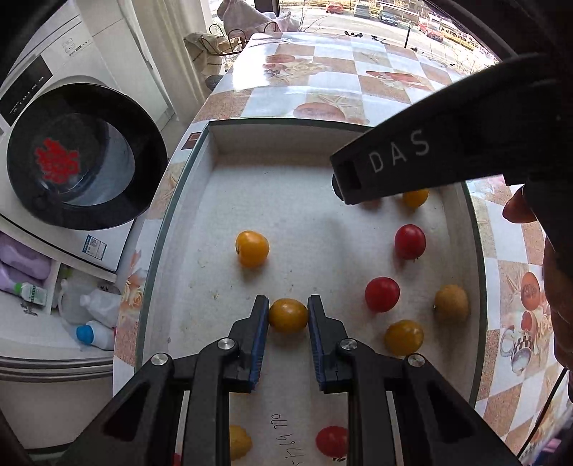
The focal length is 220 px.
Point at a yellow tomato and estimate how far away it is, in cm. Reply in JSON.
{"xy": [288, 316], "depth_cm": 11.1}
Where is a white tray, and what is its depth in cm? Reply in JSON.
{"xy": [215, 150], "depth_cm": 17.2}
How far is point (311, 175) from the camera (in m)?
0.167
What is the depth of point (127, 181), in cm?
45.4
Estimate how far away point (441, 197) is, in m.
0.156
